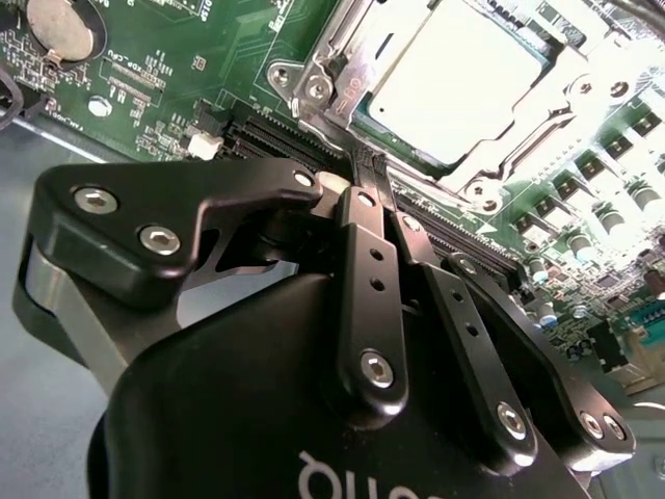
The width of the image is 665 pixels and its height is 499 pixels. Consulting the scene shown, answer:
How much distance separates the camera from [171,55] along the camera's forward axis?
139 mm

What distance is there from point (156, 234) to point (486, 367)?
0.07 m

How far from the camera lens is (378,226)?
0.385ft

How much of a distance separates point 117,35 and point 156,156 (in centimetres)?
4.6

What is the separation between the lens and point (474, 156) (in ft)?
0.48

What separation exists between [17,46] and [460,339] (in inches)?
6.75

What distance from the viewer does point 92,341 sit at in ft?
0.23

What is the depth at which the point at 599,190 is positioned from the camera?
0.16 metres

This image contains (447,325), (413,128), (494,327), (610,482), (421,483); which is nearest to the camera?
(421,483)

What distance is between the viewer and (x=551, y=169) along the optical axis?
6.08 inches

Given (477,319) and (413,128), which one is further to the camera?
(413,128)

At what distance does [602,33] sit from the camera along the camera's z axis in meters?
0.12

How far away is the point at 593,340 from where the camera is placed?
0.691 feet

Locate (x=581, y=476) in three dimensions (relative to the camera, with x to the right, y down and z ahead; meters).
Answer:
(0.054, 0.049, 0.087)

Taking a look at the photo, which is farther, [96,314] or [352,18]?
[352,18]

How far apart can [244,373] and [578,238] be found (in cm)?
16.2

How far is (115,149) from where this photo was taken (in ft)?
0.54

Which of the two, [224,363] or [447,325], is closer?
[224,363]

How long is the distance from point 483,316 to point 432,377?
0.04m

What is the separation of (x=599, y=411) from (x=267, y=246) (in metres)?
0.09

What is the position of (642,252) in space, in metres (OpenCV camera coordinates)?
(0.137, 0.002, 0.178)

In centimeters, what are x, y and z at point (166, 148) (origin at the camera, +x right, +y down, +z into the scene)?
(-6.5, -4.0, 16.4)

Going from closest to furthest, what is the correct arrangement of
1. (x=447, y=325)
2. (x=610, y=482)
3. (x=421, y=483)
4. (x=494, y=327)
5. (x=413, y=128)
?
(x=421, y=483) < (x=447, y=325) < (x=494, y=327) < (x=413, y=128) < (x=610, y=482)
